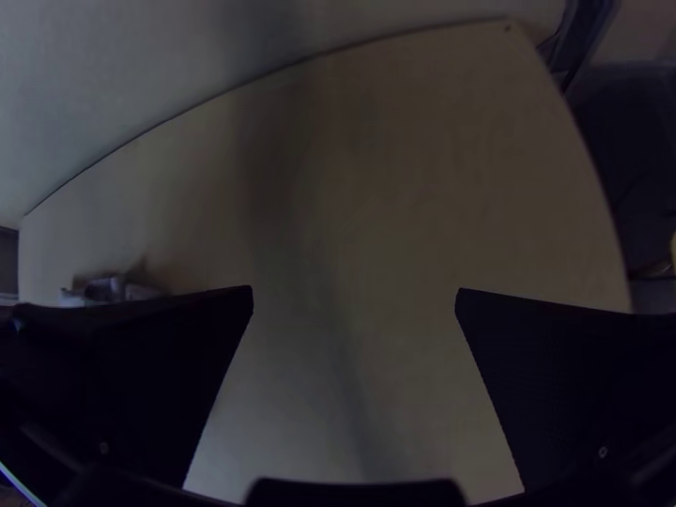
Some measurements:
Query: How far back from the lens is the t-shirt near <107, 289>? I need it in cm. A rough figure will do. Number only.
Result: 39
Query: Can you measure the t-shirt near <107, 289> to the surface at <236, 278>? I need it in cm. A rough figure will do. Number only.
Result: 23
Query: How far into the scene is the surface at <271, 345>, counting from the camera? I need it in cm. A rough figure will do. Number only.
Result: 34
